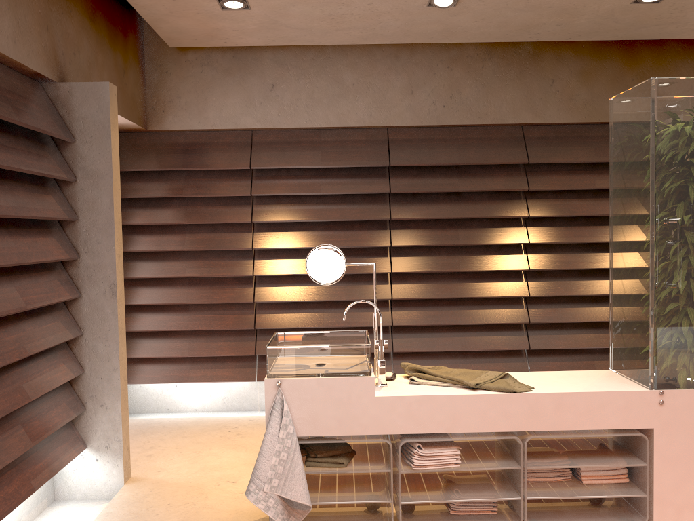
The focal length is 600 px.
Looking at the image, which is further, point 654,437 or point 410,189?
point 410,189

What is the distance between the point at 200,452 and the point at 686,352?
254 centimetres

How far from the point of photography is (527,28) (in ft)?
12.4

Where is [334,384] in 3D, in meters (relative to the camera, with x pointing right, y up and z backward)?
(-0.05, -0.48, -2.33)

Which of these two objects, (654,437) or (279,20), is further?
(279,20)

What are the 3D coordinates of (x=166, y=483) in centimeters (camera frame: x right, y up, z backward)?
(-91, -112, -303)

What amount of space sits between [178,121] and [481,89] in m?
2.17

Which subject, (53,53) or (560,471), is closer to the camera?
(560,471)

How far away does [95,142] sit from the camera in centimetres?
294

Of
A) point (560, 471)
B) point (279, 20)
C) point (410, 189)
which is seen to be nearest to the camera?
point (560, 471)

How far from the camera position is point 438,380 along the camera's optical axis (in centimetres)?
248

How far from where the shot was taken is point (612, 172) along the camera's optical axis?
2.62 meters

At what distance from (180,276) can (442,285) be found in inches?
73.6

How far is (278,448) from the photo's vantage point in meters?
2.26

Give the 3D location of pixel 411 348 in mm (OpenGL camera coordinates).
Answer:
(464, -629, -4305)

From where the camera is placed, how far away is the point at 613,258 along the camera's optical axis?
2624 mm

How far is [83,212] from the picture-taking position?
2955mm

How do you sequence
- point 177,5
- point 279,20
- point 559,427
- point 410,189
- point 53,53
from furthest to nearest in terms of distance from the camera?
point 410,189 → point 279,20 → point 177,5 → point 53,53 → point 559,427

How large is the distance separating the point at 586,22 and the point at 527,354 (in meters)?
2.26

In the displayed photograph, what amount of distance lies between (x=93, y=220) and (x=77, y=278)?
30 cm

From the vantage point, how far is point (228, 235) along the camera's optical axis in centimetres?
430

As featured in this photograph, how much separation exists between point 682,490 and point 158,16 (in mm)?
3495

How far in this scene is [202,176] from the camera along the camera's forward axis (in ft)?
14.1
